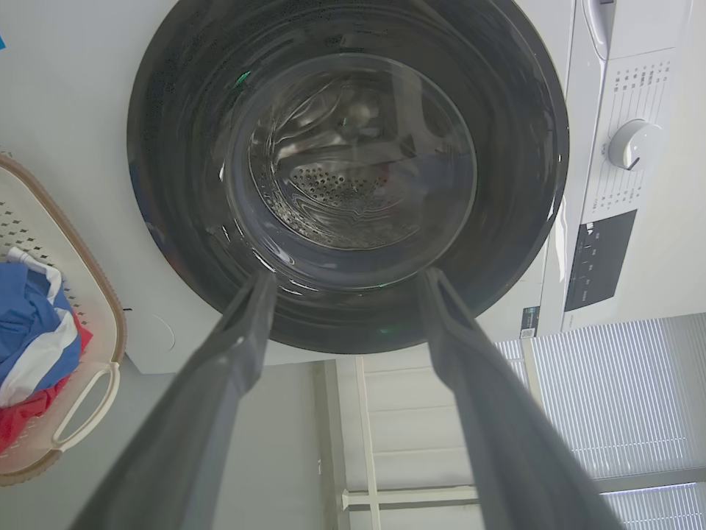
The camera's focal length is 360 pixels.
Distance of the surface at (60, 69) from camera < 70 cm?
Yes
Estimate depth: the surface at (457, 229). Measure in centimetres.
Its depth is about 47.4 cm.
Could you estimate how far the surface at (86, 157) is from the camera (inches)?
Looks like 17.3 in.
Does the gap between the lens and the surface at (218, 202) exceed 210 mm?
Yes
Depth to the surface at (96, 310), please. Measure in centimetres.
The depth is 48.7 cm.
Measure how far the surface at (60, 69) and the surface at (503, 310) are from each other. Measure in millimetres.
That's roughly 640 mm.
